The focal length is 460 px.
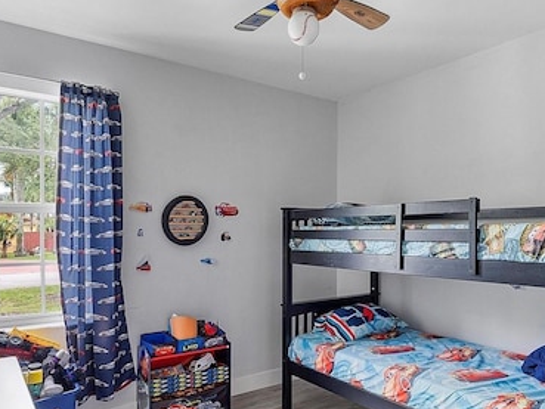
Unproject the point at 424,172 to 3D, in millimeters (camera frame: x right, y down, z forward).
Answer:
(1189, -242, 3589)

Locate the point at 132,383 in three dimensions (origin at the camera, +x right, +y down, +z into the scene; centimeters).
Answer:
(-98, 126, 313)

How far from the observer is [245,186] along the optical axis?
3.77 m

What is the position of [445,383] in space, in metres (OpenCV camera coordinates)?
(0.92, 0.95, 2.36)

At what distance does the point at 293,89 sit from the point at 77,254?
2.26m

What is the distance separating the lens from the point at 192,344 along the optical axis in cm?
309

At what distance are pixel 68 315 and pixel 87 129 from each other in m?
1.17

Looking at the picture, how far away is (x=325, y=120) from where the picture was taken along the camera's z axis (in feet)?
14.3

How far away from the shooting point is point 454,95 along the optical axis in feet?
11.2

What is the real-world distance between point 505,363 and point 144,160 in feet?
8.82

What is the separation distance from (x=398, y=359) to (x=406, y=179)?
5.01 ft

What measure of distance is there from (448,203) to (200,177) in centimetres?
189

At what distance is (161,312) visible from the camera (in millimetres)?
3273

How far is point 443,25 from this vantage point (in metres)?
2.84

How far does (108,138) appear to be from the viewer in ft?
9.85

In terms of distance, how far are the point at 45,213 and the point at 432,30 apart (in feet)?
8.86

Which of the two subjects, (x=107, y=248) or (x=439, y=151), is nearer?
(x=107, y=248)

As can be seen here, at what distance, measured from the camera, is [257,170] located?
12.6 feet

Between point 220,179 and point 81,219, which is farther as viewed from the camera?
point 220,179

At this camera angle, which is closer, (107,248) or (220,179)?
(107,248)

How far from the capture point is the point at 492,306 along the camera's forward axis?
3058 mm
